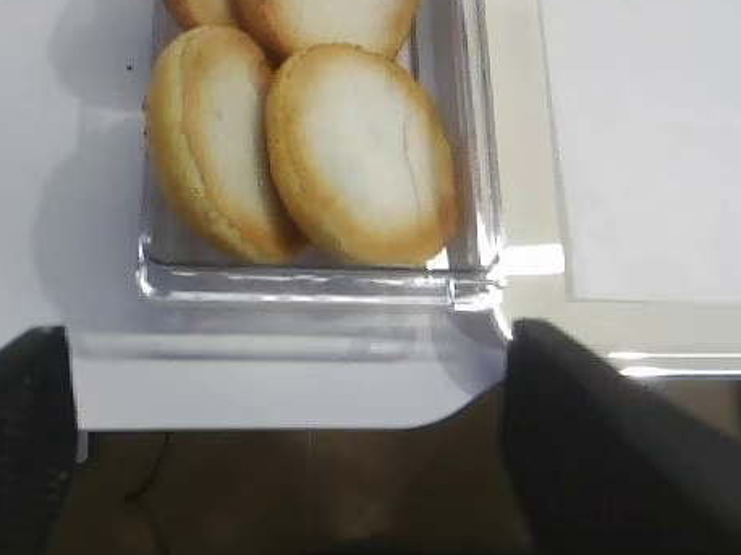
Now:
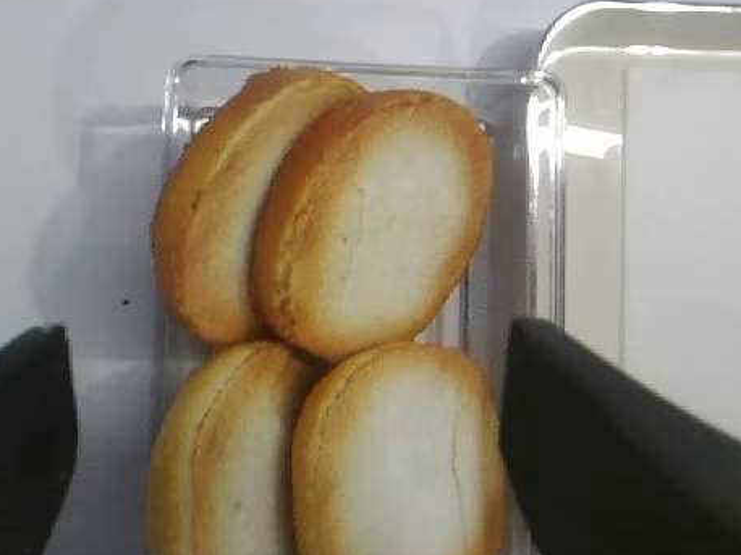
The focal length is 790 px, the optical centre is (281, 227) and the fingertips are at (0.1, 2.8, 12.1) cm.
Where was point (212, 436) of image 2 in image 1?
[199, 53]
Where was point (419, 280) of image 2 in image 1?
[368, 18]
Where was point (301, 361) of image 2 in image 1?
[272, 62]
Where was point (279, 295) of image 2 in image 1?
out of view
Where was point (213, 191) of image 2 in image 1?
out of view
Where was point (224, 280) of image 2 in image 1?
out of view
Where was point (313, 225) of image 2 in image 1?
out of view
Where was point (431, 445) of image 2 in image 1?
[383, 125]
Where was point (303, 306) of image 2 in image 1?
out of view
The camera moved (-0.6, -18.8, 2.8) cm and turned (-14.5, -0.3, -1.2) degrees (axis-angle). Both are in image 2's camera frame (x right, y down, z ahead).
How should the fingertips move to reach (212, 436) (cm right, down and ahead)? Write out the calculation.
Match in image 1: (199, 53)
Lens distortion: small
Corrected for the turn = (199, 53) rotated by (14.5, 0.3, 1.2) degrees = (202, -176)
Disparity in y = -176 - 436 = -612 px
Pixels from centre = -176 - 227 = -403 px
Depth = (focal length · move down - pixels from centre · move ahead) / disparity = (790 · (-18.8) - (-403) · 2.8) / (-612) = (-14852 - (-1128.4)) / (-612) = -13723.6 / (-612) = 22.4 cm
Right of the camera = (x - centre x) · depth / focal length = (212 - 281) · 22.4 / 790 = -2.0 cm
Down from the camera = (y - centre y) · depth / focal length = (436 - 227) · 22.4 / 790 = 5.9 cm
From the fingertips = (right, down, depth) - fingertips = (-2.0, 5.9, 22.4) - (0.1, 2.8, 12.1) = (-2.1, 3.1, 10.3) cm
Between the fingers? no
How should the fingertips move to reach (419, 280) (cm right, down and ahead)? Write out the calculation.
Match in image 1: (368, 18)
Lens distortion: small
Corrected for the turn = (368, 18) rotated by (14.5, 0.3, 1.2) degrees = (389, -215)
Disparity in y = -215 - 280 = -495 px
Pixels from centre = -215 - 227 = -442 px
Depth = (focal length · move down - pixels from centre · move ahead) / disparity = (790 · (-18.8) - (-442) · 2.8) / (-495) = (-14852 - (-1237.6)) / (-495) = -13614.4 / (-495) = 27.5 cm
Right of the camera = (x - centre x) · depth / focal length = (419 - 281) · 27.5 / 790 = 4.8 cm
Down from the camera = (y - centre y) · depth / focal length = (280 - 227) · 27.5 / 790 = 1.8 cm
From the fingertips = (right, down, depth) - fingertips = (4.8, 1.8, 27.5) - (0.1, 2.8, 12.1) = (4.7, -1.0, 15.4) cm
Between the fingers? no
